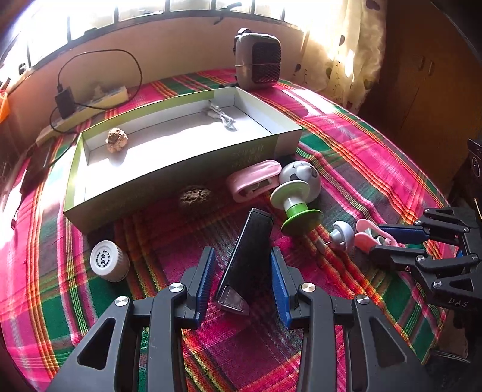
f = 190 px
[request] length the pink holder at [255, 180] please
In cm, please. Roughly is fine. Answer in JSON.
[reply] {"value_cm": 5}
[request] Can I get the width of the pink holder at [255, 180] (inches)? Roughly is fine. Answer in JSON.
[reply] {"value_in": 1}
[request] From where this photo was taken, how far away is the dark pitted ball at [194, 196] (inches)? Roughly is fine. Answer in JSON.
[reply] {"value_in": 5}
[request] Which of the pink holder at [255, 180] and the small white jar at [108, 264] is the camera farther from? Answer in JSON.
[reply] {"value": "pink holder"}
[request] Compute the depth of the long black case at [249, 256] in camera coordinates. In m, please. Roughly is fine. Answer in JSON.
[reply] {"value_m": 0.11}
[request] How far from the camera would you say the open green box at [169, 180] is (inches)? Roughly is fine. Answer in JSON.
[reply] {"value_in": 5}
